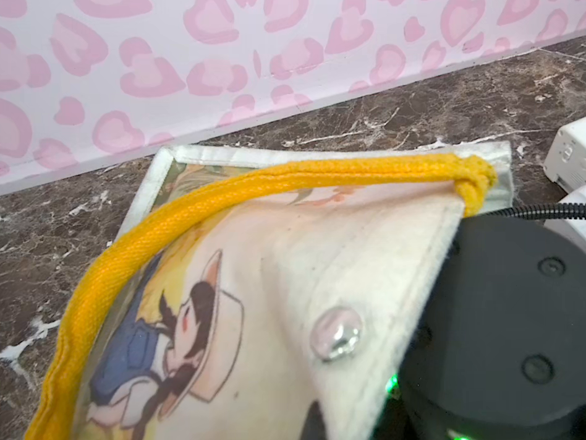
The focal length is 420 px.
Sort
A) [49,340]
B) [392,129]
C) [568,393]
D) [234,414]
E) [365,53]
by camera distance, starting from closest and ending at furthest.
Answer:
[568,393]
[234,414]
[49,340]
[392,129]
[365,53]

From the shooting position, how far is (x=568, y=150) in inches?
15.77

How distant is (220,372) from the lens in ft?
0.383

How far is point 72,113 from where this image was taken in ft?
1.680

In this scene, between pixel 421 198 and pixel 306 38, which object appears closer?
pixel 421 198

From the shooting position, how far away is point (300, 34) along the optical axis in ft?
1.702

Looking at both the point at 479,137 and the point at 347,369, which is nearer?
the point at 347,369

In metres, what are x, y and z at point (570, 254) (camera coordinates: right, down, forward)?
(0.069, 0.008, 0.096)

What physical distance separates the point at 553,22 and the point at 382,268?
2.408ft

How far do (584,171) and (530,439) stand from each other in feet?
1.337

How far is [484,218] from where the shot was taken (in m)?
0.113

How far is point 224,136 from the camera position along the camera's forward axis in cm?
54.3

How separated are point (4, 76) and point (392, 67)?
0.475 m

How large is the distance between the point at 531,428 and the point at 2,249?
0.517 metres

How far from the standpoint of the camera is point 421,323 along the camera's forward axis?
0.327ft

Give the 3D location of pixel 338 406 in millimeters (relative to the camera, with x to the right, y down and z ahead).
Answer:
(9, 33, 83)

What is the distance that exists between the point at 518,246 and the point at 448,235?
1.9 cm

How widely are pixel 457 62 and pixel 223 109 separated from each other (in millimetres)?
372

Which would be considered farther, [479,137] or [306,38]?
[306,38]

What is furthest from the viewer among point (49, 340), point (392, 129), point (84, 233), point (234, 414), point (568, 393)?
point (392, 129)

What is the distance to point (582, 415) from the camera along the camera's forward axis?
79 mm

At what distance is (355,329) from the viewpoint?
9.0 cm

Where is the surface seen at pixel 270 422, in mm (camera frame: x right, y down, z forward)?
(-4, 43, 100)
